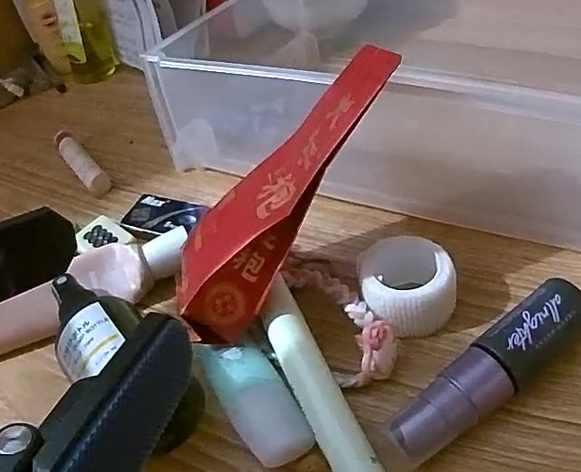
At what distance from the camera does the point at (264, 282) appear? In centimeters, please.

21.1 cm

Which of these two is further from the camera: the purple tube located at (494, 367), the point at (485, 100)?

the point at (485, 100)

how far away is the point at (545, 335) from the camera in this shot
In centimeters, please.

17.8 cm

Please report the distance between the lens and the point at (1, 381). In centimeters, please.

23.8 cm

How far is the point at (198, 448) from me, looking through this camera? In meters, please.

0.201 m

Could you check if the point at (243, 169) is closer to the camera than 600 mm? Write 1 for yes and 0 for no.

1

